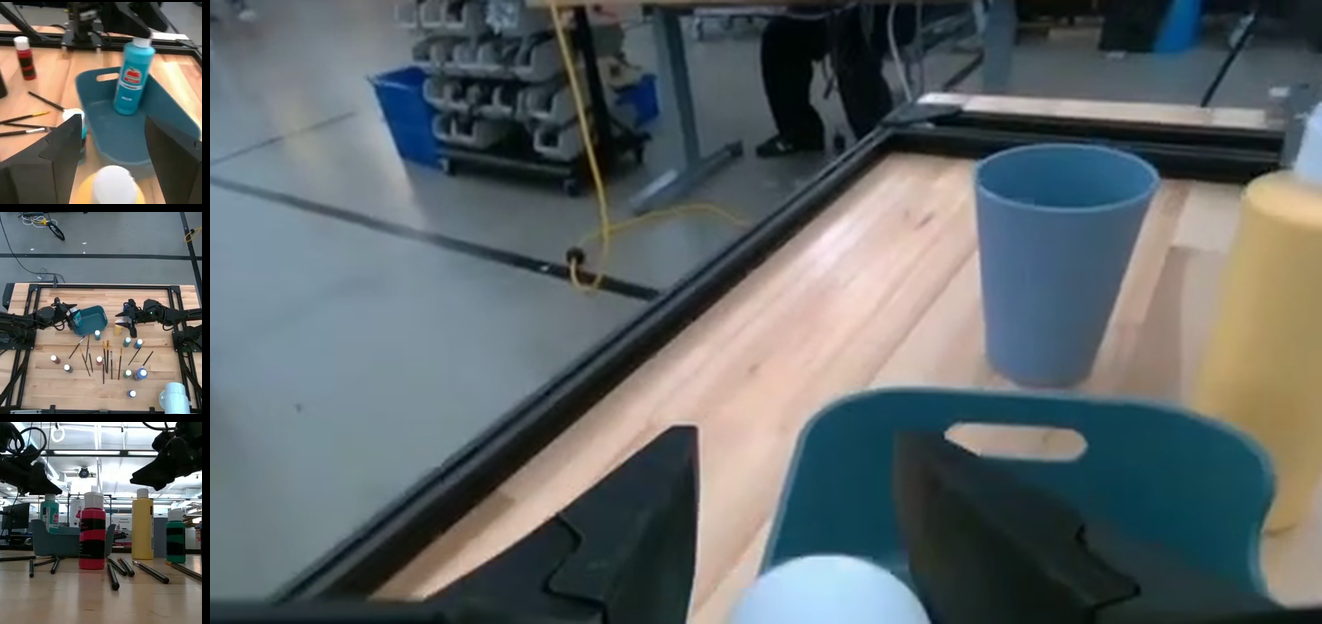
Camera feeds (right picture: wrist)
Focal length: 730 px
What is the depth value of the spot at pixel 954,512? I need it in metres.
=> 0.08 m
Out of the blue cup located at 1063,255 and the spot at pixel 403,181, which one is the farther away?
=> the spot at pixel 403,181
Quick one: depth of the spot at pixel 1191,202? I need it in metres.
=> 0.54 m
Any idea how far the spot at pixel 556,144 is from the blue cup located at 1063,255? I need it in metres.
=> 2.93 m
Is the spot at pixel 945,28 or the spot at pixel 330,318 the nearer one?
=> the spot at pixel 330,318
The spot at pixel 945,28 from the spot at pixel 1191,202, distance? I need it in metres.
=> 3.05 m
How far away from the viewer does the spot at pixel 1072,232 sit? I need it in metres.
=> 0.32 m
